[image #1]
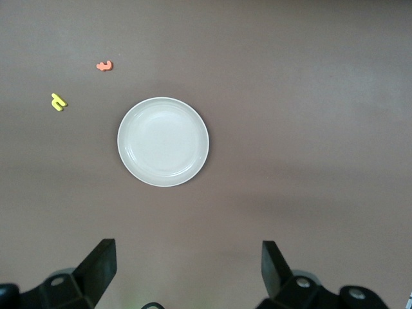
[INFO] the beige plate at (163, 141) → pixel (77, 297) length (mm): 474
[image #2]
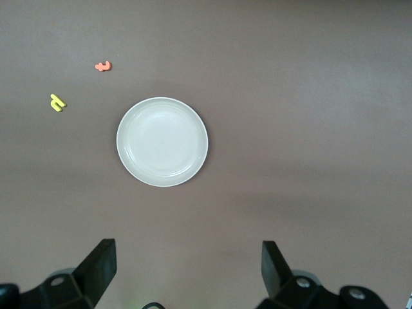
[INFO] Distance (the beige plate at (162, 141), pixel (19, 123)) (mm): 320
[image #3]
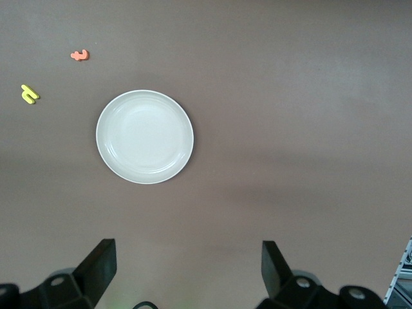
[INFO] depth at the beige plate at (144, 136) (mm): 531
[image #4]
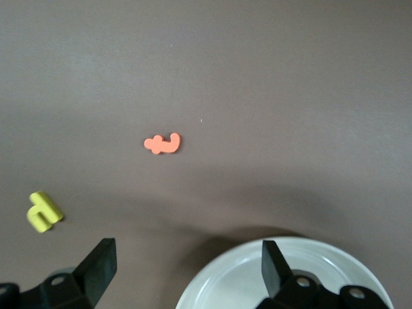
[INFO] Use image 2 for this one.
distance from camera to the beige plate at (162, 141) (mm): 561
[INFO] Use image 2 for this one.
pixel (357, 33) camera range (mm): 524
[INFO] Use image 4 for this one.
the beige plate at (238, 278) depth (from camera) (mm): 226
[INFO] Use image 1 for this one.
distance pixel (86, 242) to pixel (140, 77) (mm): 423
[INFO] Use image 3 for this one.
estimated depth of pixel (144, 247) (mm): 604
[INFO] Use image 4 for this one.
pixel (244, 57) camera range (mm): 215
